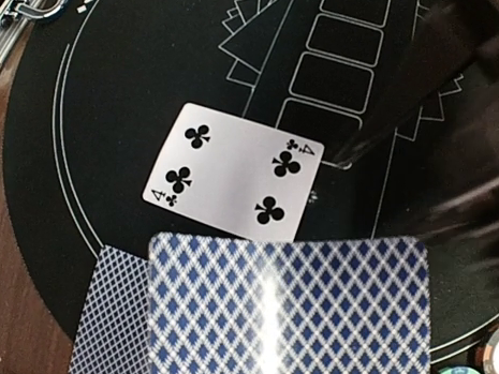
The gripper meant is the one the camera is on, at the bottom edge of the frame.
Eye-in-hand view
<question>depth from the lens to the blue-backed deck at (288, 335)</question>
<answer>roughly 6.4cm</answer>
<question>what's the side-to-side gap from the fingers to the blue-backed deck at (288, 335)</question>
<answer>left by 0.3cm</answer>
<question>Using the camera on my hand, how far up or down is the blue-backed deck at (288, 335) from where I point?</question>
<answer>up by 3.5cm</answer>
